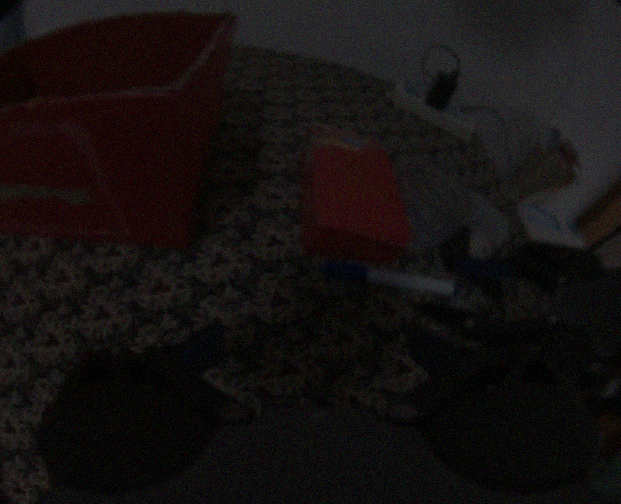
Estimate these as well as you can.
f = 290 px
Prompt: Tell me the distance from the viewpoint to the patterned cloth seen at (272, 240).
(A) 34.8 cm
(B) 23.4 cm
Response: (B) 23.4 cm

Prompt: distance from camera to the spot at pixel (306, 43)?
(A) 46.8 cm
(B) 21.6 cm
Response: (A) 46.8 cm

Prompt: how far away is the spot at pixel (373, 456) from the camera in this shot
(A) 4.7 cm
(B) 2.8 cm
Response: (A) 4.7 cm

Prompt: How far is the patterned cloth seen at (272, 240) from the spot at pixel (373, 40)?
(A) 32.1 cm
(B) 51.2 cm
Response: (B) 51.2 cm

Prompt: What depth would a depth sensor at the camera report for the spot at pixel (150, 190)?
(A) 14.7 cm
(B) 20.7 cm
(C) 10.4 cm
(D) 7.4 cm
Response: (A) 14.7 cm

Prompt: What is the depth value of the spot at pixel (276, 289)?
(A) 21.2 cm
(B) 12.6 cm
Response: (A) 21.2 cm

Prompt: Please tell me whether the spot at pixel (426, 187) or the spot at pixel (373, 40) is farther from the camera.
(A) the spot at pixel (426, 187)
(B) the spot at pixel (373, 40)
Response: (B) the spot at pixel (373, 40)

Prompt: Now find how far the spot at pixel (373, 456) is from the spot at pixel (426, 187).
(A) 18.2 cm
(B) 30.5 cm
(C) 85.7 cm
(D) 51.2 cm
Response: (B) 30.5 cm

